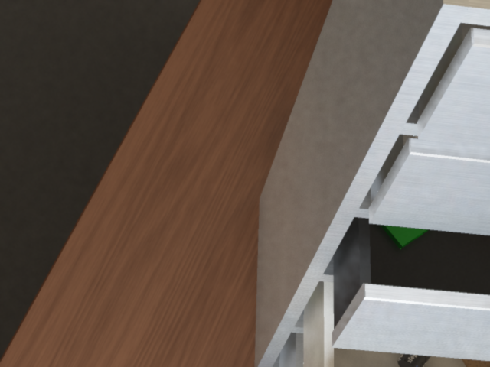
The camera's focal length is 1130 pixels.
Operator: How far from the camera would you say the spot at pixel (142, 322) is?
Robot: 1115 millimeters.
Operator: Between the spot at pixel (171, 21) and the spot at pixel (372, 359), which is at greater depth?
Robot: The spot at pixel (171, 21).
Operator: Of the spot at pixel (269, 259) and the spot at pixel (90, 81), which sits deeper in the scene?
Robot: The spot at pixel (90, 81).
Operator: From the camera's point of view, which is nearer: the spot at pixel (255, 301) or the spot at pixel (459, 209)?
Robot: The spot at pixel (459, 209).
